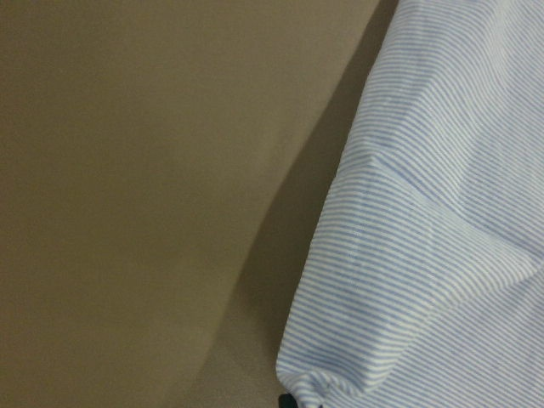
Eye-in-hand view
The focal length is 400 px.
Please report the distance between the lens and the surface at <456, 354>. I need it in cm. About 20.3 cm.
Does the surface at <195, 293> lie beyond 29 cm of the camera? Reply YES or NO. NO
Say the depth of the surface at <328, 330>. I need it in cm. Roughly 16.5 cm from the viewpoint.
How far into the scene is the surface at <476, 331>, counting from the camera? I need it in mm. Close to 207 mm.
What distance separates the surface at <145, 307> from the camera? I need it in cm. Depth: 17.9 cm.
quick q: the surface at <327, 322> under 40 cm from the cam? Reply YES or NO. YES
